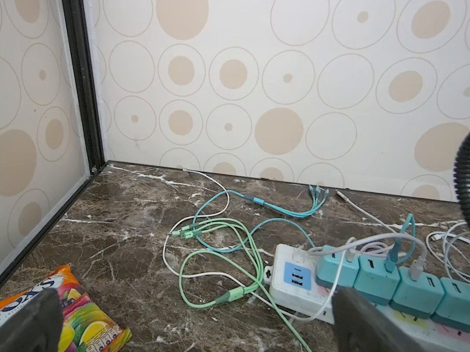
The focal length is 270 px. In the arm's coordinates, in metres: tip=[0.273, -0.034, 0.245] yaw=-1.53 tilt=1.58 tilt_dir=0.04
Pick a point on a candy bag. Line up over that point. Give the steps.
Candy bag: at (92, 339)
Going straight down, the gripper lands: below the image
Error right in the image ≈ -0.094 m
Error up in the image ≈ 0.117 m
Image right, in the arm's axes = (cos(yaw), sin(yaw)) = (cos(-1.53), sin(-1.53)) = (0.041, -0.999)
Image up, in the arm's axes = (-sin(yaw), cos(yaw)) = (0.999, 0.041)
Move = error right × image right + error up × image up = -0.094 × (0.041, -0.999) + 0.117 × (0.999, 0.041) = (0.113, 0.099) m
Goal = tip + move = (0.273, -0.034) + (0.113, 0.099) = (0.386, 0.065) m
Distance to move = √(0.113² + 0.099²) = 0.150 m
Lined up already (within 0.02 m)? 0.150 ≥ 0.02, so no
